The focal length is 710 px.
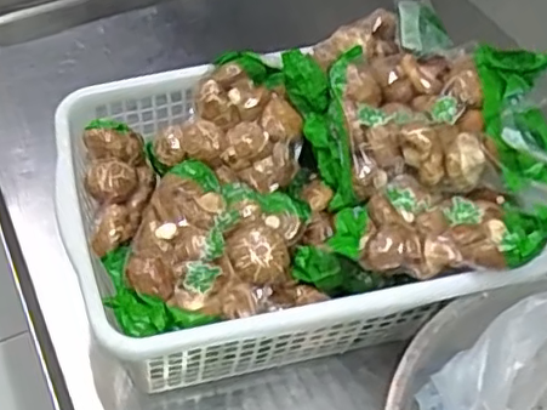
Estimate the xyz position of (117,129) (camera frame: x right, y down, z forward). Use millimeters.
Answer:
(-136, -66, 605)

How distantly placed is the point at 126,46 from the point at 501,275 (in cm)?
56.5

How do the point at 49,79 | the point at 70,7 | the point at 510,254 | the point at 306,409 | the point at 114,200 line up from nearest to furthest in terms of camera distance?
1. the point at 510,254
2. the point at 114,200
3. the point at 306,409
4. the point at 49,79
5. the point at 70,7

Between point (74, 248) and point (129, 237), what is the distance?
72 mm

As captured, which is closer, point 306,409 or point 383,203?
point 383,203

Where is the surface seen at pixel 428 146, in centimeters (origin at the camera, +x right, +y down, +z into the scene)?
(12.0, -4.7, 58.3)

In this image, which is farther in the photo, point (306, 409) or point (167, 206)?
point (306, 409)

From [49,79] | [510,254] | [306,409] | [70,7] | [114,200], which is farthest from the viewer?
[70,7]

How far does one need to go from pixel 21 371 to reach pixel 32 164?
2.860ft

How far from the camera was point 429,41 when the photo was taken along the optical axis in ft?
2.204

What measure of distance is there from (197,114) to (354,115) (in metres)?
0.140

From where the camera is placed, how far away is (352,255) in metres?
0.577

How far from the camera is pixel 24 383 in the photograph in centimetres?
148.9

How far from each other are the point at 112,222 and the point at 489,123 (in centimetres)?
31.8

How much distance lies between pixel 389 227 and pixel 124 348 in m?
0.219

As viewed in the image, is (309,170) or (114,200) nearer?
(114,200)

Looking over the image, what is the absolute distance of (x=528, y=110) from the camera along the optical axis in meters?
0.601

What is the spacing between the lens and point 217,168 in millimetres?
647

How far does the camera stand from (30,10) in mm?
1438

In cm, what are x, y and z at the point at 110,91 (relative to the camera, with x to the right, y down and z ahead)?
(-15.3, -10.7, 65.4)

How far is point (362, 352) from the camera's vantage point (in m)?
0.688

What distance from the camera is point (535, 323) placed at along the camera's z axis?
534mm

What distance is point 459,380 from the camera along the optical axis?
0.511 meters
